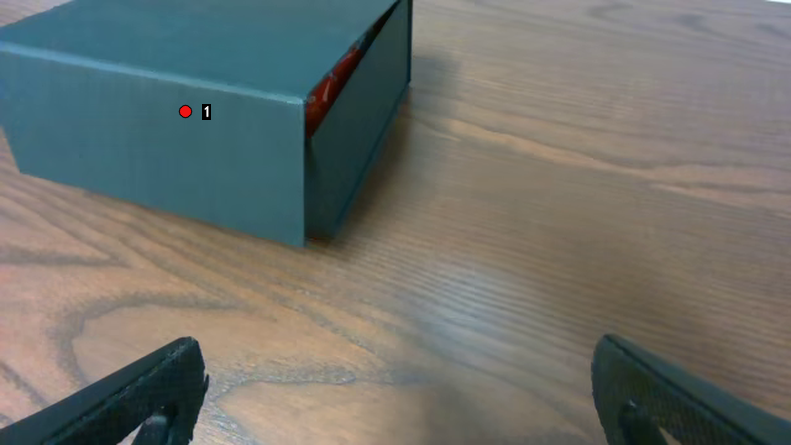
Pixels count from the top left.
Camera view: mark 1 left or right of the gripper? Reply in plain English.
left
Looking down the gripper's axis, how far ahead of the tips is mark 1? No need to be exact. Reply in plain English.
Still 124 mm.
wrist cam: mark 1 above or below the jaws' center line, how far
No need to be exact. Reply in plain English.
That's 39 mm up, gripper frame.
